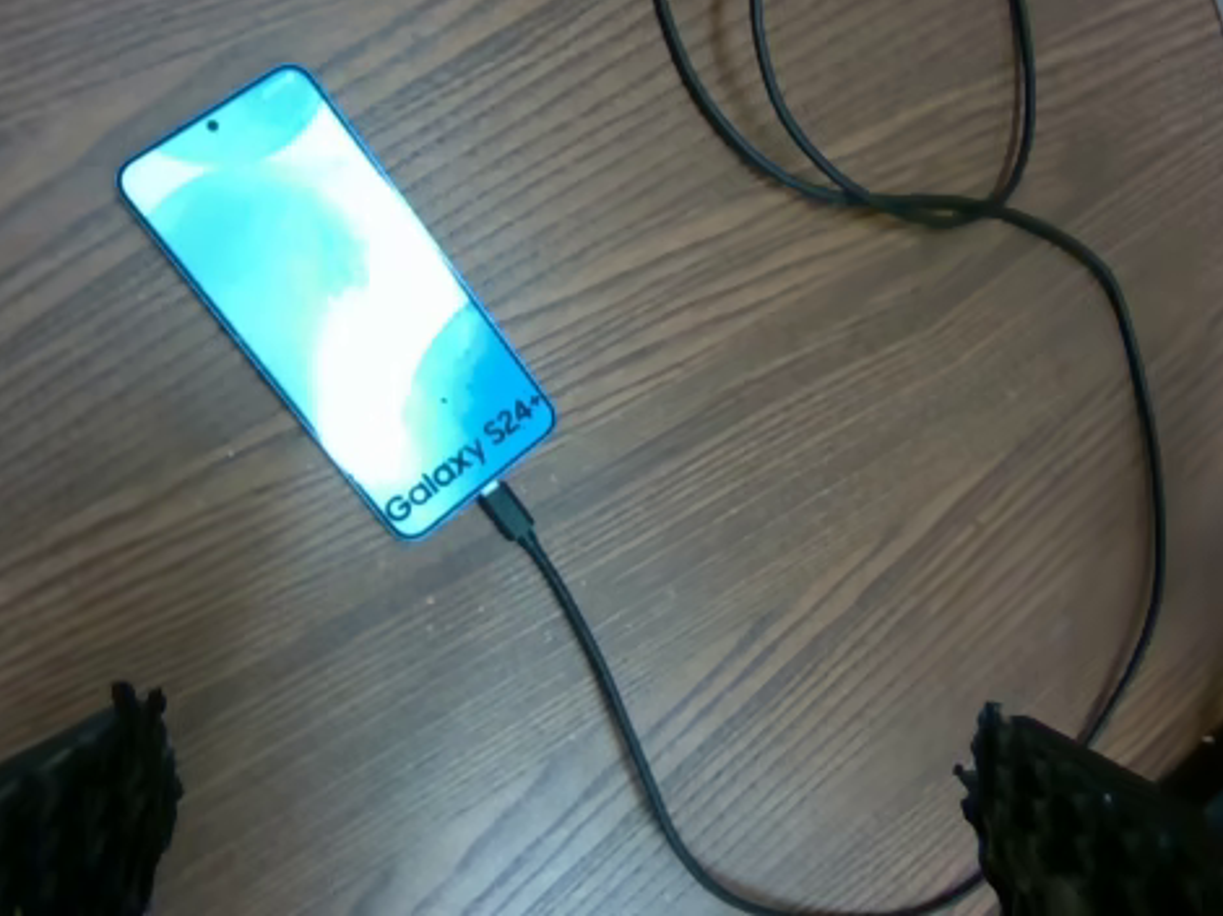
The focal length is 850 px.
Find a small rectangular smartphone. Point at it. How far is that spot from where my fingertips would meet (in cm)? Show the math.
Where the fingertips would meet: at (571, 748), depth ≈ 9.5 cm
Small rectangular smartphone: at (261, 196), depth ≈ 28.3 cm
Ahead = object depth − fingertip depth = 28.3 − 9.5 = 18.8 cm
Right of the fingertips ≈ -10.6 cm
Down from the fingertips ≈ -11.8 cm
Straight-line distance = √(ahead² + right² + down²) = √(18.8² + (-10.6)² + (-11.8)²) = 24.6 cm
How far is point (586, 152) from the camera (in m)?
0.328
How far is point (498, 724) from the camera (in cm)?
32.4
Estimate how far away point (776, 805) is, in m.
0.366
